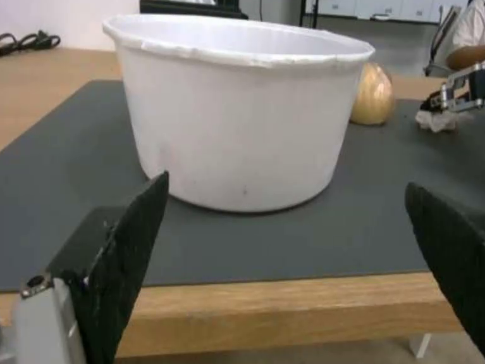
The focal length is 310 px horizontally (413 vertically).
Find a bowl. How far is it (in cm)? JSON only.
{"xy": [237, 109], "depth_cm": 20.3}
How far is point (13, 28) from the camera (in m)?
0.693
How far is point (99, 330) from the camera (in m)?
0.081
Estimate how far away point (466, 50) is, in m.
1.749
